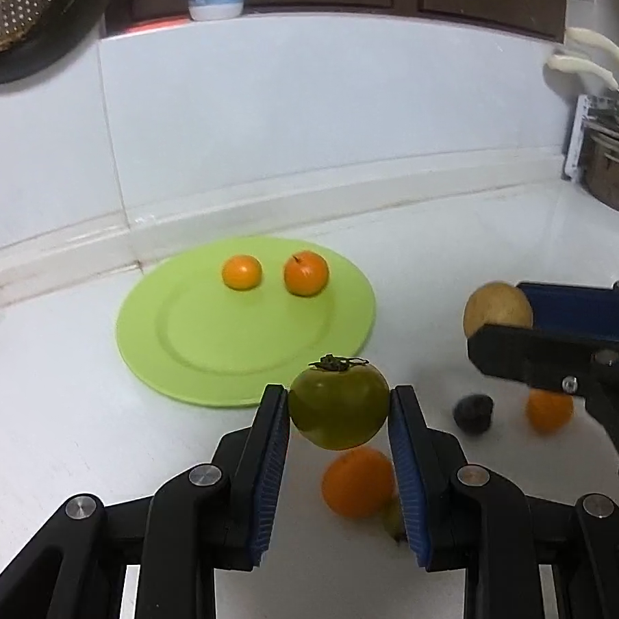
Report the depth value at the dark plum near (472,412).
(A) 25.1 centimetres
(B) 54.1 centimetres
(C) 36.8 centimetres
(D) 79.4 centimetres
A
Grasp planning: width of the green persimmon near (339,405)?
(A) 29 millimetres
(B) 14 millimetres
A
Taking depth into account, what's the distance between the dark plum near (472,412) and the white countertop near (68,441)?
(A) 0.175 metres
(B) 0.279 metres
B
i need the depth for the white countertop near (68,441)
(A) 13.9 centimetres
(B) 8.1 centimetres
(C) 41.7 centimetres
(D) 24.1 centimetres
D
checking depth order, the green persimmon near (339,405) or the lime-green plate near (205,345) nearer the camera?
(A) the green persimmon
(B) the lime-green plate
A
